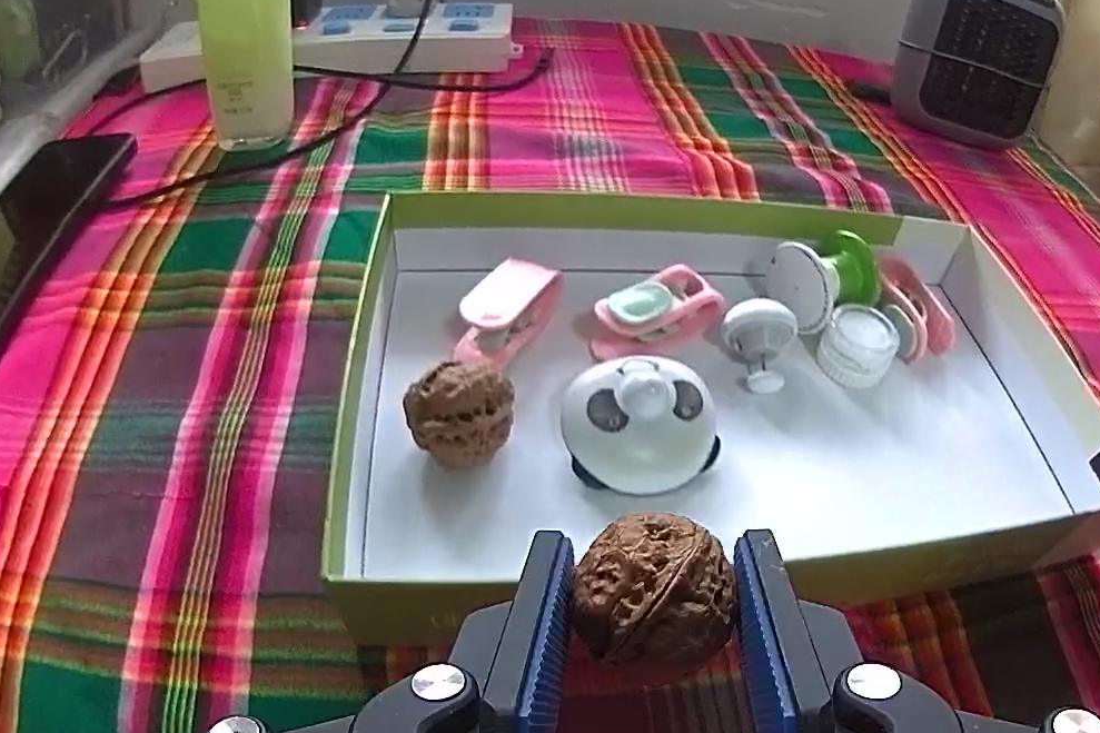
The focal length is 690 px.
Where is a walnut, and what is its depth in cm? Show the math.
Location: (463, 406)
Endpoints: (405, 414), (512, 414)
Size in the image = 512 − 405 = 107 px
Actual size ≈ 2.9 cm
Distance = focal length × actual size / size in the image = 690 × 2.9 / 107 = 18.7 cm
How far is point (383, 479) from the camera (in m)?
0.182
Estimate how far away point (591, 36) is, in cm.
46.3
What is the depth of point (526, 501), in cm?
18.7
